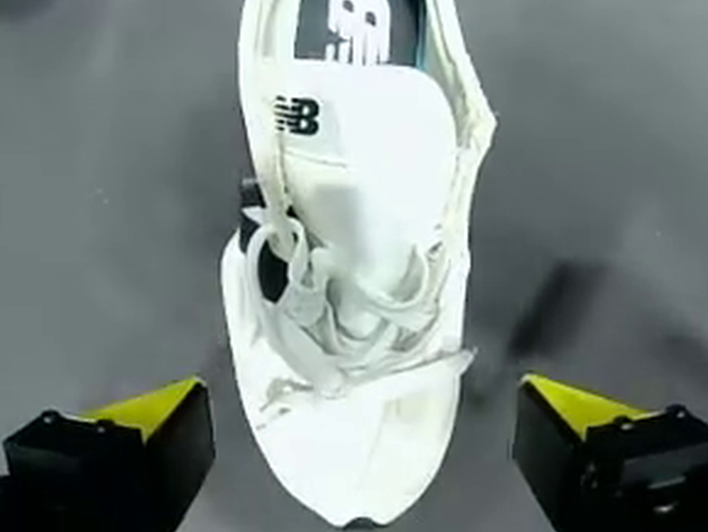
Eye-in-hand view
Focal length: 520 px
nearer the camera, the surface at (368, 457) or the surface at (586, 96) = the surface at (368, 457)
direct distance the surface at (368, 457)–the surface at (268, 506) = 9.9cm
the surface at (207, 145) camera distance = 25.2cm
